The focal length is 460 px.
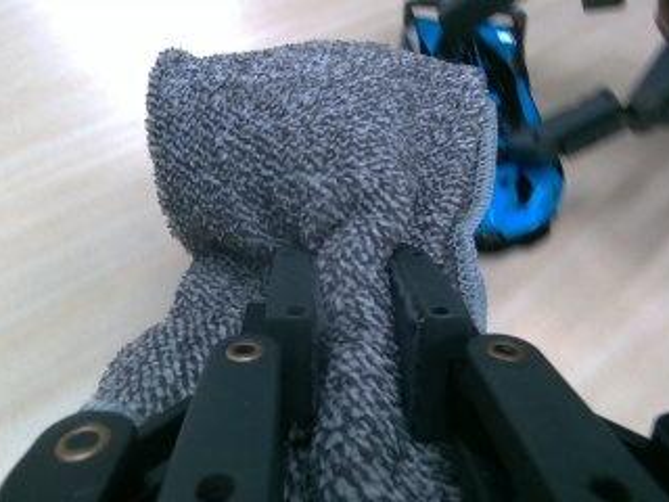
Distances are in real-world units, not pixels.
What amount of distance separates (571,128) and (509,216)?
0.131 ft

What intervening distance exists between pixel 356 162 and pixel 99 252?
13.9 centimetres

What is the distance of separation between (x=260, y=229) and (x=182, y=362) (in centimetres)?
3.0

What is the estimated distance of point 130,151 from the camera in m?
0.210

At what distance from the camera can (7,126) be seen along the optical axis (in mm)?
210

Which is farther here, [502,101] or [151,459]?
[502,101]

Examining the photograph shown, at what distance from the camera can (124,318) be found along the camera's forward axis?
0.166 m

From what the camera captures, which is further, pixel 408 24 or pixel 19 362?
pixel 408 24

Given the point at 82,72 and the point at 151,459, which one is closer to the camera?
the point at 151,459

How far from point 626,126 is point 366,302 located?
156 mm

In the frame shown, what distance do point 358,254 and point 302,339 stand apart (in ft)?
0.069

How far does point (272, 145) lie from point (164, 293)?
110 mm

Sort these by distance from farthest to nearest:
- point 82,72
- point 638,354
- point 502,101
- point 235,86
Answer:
point 82,72 → point 502,101 → point 638,354 → point 235,86

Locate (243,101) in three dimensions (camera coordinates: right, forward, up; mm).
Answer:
(-18, 88, 29)

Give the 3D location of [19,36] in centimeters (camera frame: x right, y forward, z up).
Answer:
(-18.0, 24.6, 12.3)

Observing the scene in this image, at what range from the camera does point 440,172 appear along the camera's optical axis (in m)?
0.099

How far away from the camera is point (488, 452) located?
6.3cm

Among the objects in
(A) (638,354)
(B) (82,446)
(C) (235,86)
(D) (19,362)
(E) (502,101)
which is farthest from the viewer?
(E) (502,101)

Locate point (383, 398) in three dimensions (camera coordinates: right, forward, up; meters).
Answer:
(0.007, 0.071, -0.023)

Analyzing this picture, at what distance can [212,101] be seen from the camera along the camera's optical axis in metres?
0.089

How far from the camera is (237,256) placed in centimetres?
9.7

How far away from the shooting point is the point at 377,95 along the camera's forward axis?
96mm

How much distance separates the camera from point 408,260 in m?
0.083
